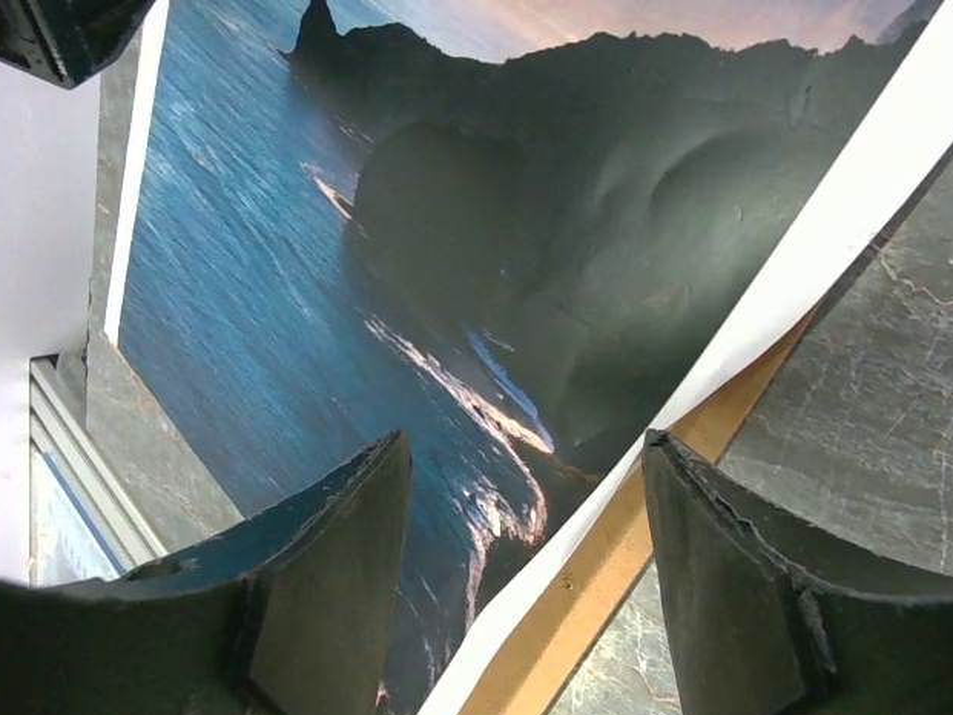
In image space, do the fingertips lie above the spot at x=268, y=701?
yes
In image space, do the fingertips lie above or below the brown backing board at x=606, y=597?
above
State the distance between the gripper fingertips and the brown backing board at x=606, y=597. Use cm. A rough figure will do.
7
